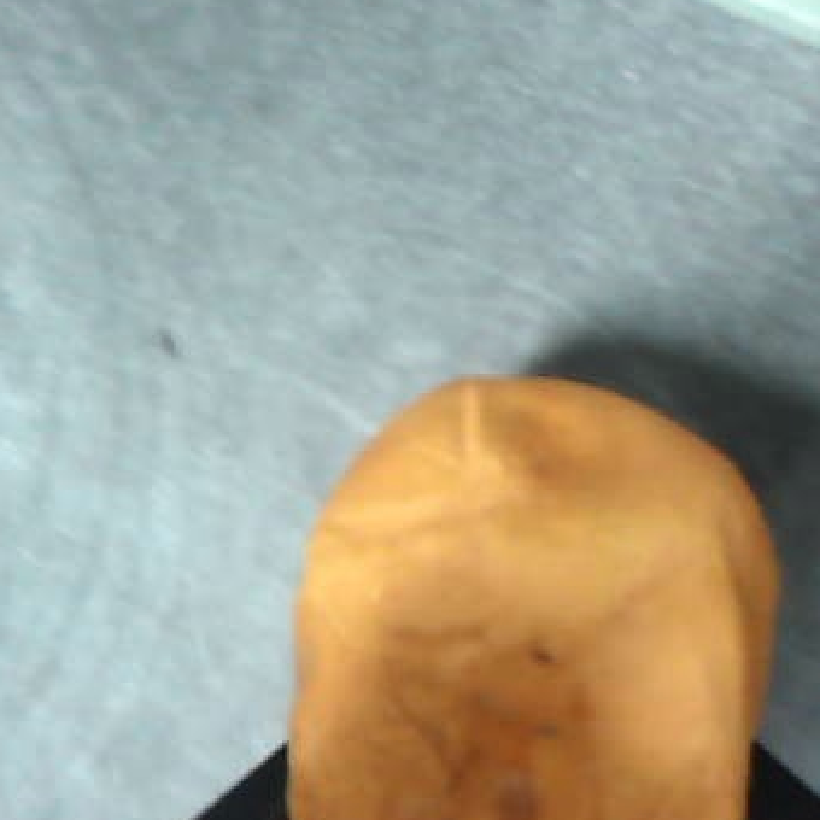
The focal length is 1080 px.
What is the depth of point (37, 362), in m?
0.166
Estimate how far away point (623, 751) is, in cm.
9.6
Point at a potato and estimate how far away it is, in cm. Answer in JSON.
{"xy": [541, 580], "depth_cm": 10.2}
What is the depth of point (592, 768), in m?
0.096
